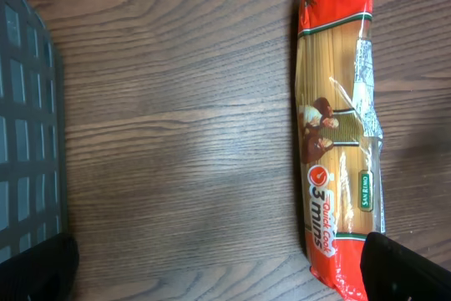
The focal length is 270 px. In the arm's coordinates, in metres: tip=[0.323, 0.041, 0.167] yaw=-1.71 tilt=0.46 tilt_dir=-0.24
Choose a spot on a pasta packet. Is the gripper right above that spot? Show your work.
Pasta packet: pixel (341, 132)
Where the gripper would land: (205, 186)
Gap right in the picture ~ 0.111 m
Gap up in the picture ~ 0.051 m
Picture right, in the arm's axes = (cos(yaw), sin(yaw)) = (cos(-1.71), sin(-1.71)) = (-0.139, -0.990)
Picture up, in the arm's axes = (-sin(yaw), cos(yaw)) = (0.990, -0.139)
Move = gap right * picture right + gap up * picture up = 0.111 * (-0.139, -0.990) + 0.051 * (0.990, -0.139) = (0.035, -0.117) m
Goal = tip + move = (0.323, 0.041) + (0.035, -0.117) = (0.358, -0.076) m
Distance to move = sqrt(0.035**2 + (-0.117)**2) = 0.122 m
Lined up (within 0.02 m)? 0.122 >= 0.02, so no
